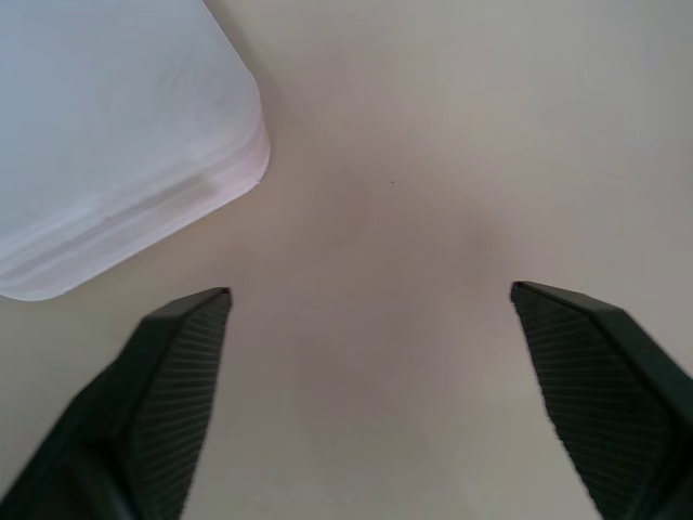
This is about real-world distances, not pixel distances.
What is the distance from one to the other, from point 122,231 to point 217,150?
1.35 inches

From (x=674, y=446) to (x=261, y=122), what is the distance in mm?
112

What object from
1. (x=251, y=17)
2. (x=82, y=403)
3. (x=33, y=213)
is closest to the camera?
(x=82, y=403)

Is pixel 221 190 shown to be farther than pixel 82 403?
Yes

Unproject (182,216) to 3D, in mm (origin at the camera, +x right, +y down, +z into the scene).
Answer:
(-45, -12, 122)

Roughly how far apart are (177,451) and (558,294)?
0.08 meters

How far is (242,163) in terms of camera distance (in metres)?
0.12

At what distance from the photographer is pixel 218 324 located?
0.09 metres

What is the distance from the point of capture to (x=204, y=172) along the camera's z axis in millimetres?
110

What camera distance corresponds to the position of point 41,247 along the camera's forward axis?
0.10 m

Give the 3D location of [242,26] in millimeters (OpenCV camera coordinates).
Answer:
(-33, -78, 142)

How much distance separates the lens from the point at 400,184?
0.13m

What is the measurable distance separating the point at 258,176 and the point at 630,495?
0.11m

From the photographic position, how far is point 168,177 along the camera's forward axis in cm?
10.6

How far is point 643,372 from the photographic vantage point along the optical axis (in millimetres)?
61

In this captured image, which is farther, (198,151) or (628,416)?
(198,151)

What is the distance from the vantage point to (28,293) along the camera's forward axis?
4.51 inches

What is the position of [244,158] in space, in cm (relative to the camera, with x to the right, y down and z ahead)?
(-2.6, -2.7, 11.5)

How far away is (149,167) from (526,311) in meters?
0.10

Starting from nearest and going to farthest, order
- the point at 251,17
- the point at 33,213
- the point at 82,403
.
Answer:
the point at 82,403, the point at 33,213, the point at 251,17

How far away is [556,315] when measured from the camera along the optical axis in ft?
0.27

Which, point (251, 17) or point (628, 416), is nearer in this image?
point (628, 416)

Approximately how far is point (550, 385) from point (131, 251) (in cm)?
11.3
